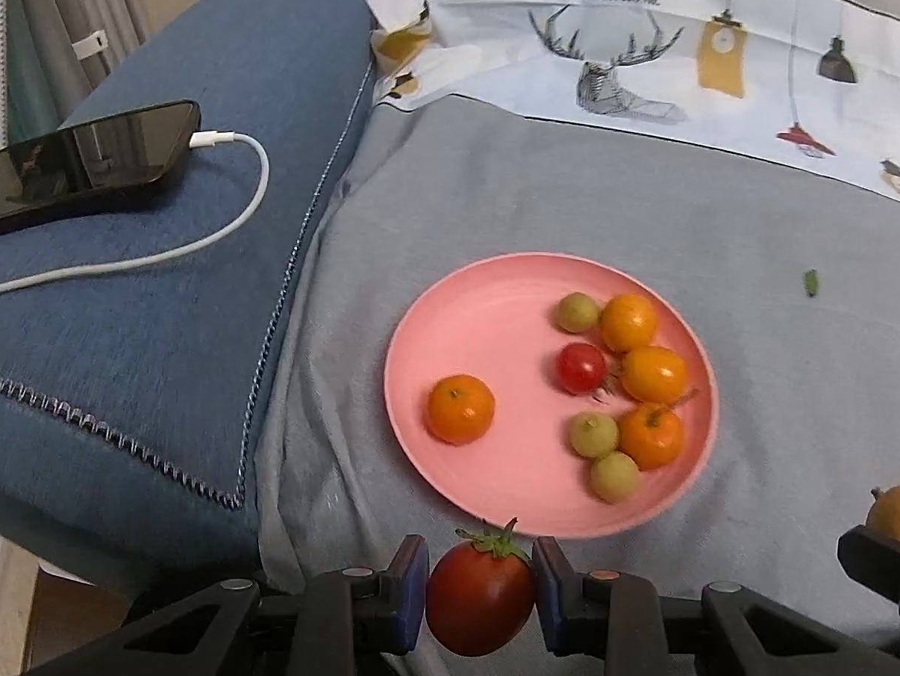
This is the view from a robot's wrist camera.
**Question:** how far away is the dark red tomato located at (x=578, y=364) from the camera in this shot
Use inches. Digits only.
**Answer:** 12.7

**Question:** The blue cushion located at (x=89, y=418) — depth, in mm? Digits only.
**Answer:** 177

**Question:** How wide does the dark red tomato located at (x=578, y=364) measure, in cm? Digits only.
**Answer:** 3.0

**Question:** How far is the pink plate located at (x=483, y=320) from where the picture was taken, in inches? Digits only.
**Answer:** 14.1

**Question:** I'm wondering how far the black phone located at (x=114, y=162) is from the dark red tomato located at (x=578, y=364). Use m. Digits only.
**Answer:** 0.280

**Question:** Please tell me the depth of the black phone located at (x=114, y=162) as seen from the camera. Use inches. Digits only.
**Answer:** 8.1

